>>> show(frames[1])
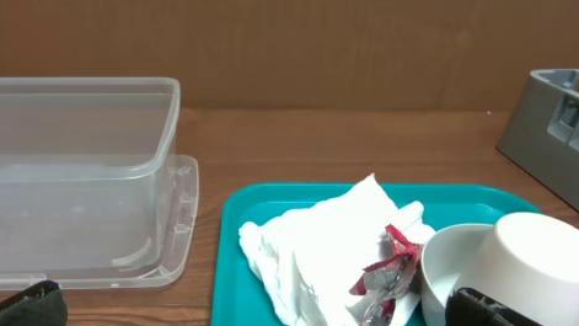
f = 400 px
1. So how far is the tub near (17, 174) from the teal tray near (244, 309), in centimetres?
around 17.7 centimeters
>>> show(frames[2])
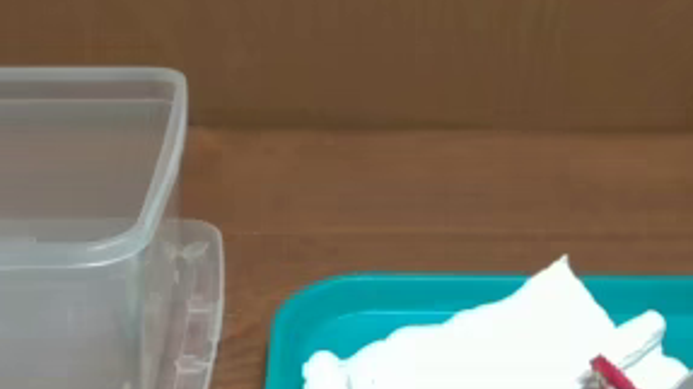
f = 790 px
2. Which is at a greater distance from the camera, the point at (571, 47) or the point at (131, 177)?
the point at (571, 47)
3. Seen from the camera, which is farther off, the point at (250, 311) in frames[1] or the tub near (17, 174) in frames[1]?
the point at (250, 311) in frames[1]
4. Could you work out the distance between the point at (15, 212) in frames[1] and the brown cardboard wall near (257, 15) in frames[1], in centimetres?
around 39.8 centimeters
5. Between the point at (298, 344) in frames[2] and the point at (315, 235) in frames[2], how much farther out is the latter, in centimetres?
around 10.1 centimeters
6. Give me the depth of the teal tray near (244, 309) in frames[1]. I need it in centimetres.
around 28.5 centimeters
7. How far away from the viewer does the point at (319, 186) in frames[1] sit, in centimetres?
around 39.9 centimeters
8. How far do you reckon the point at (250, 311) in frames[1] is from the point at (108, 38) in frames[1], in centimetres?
around 44.0 centimeters
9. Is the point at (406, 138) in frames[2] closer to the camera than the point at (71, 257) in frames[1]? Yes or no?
no
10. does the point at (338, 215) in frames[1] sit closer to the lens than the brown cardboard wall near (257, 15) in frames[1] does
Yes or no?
yes
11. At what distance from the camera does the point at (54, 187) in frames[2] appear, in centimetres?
around 42.4 centimeters
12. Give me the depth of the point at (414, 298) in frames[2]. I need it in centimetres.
around 39.4 centimeters
